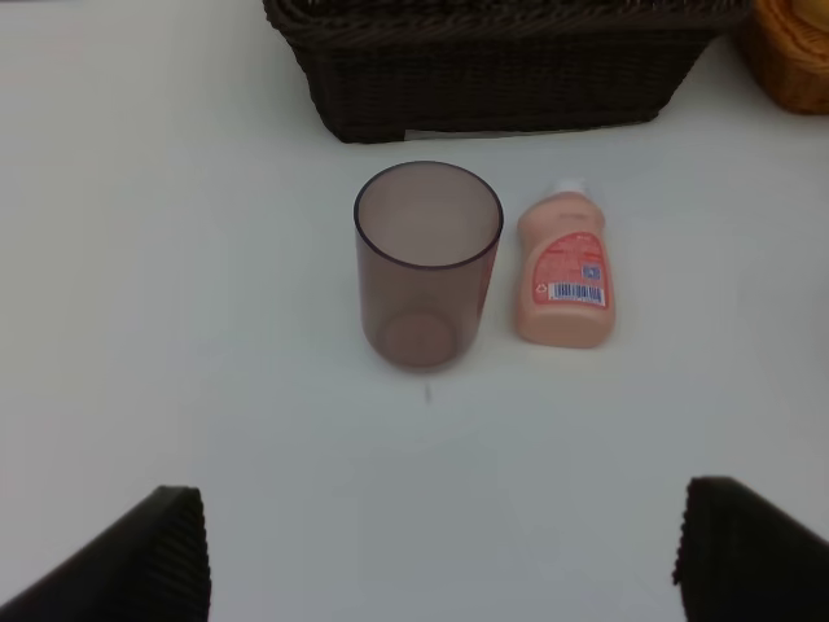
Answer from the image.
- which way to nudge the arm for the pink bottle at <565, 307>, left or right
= right
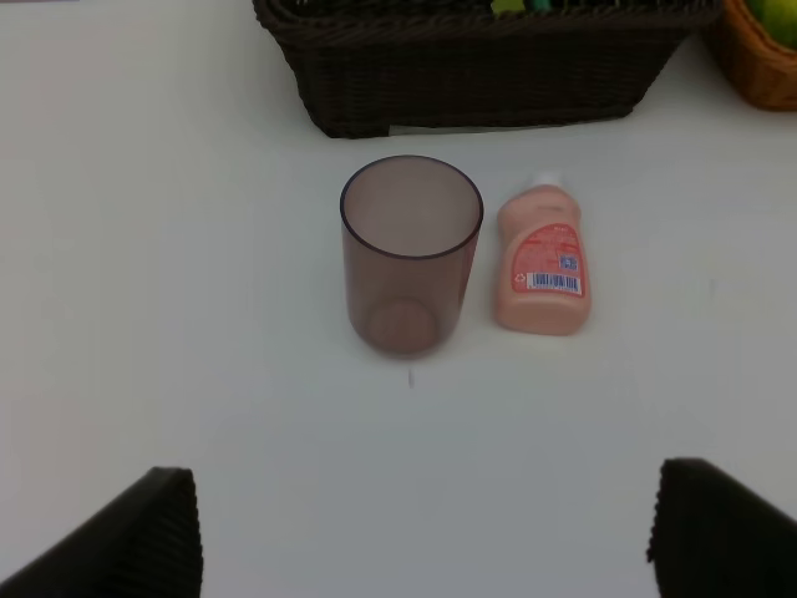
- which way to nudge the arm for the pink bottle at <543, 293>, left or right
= right
